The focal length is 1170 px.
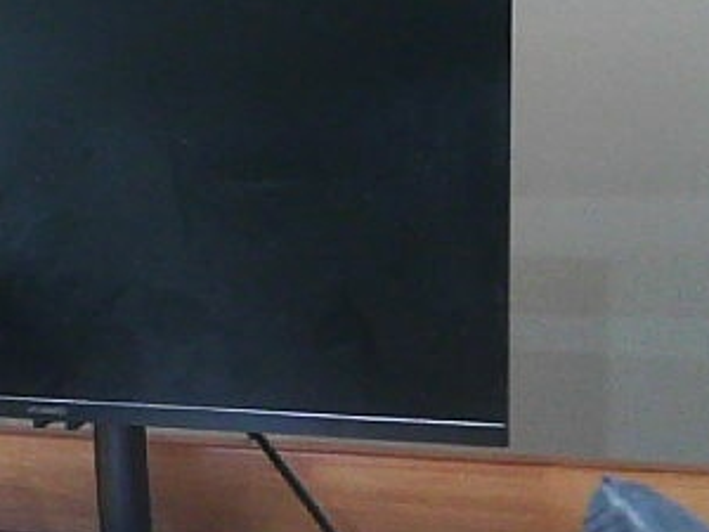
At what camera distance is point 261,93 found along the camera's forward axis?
64.4cm

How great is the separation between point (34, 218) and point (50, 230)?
1.3 cm

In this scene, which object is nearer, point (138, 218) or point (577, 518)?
point (138, 218)

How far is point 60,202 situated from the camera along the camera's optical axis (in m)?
0.675

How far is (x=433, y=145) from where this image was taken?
63.1 centimetres

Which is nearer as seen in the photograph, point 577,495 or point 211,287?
point 211,287

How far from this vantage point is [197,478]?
87.4 cm

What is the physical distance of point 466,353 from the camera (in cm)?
64.2

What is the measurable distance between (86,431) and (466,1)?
457mm

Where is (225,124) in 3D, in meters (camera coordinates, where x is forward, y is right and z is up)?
(0.649, -0.072, 0.081)

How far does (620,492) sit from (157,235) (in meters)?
0.568

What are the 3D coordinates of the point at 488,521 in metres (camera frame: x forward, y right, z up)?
(0.842, 0.095, -0.183)

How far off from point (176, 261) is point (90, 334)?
73mm

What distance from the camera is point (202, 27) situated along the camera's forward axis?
25.37 inches

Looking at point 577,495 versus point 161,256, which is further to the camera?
point 577,495

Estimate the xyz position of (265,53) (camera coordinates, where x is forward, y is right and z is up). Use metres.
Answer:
(0.640, -0.049, 0.119)

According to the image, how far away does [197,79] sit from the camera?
64.9cm

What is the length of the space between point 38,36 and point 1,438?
0.368m

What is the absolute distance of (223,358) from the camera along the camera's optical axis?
66.9cm

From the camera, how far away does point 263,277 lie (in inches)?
25.90

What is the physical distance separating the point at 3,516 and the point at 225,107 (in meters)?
0.440
